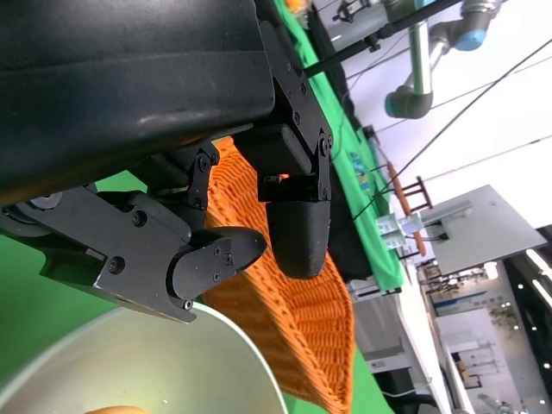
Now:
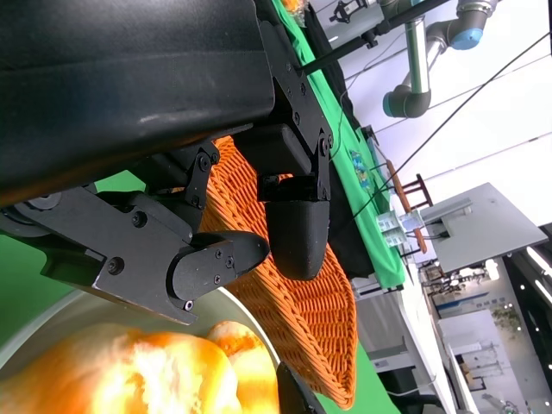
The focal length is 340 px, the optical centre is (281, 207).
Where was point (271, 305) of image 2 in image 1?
[269, 319]
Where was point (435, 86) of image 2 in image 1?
[438, 87]
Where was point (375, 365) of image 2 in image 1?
[372, 365]
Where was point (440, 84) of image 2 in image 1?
[443, 84]
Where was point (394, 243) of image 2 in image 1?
[393, 246]
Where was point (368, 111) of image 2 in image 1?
[370, 112]
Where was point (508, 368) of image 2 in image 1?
[504, 367]
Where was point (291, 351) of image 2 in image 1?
[288, 363]
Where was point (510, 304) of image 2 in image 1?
[507, 302]
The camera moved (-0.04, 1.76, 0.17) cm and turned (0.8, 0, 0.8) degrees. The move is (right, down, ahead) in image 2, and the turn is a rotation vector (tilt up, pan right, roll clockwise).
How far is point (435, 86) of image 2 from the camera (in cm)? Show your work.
Same point in image 1: (438, 87)
Lens distortion: small
Corrected for the turn = (438, 87) rotated by (-0.8, 0, -0.8) degrees = (436, 90)
Shift in y = 90 − 86 = 4 px, too small to triangulate
Depth ≈ 173.9 cm
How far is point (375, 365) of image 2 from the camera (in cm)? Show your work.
Same point in image 1: (372, 365)
Lens distortion: small
Corrected for the turn = (372, 365) rotated by (-0.8, 0, -0.8) degrees = (375, 370)
Shift in y = 370 − 365 = 5 px, too small to triangulate
Depth ≈ 119.0 cm
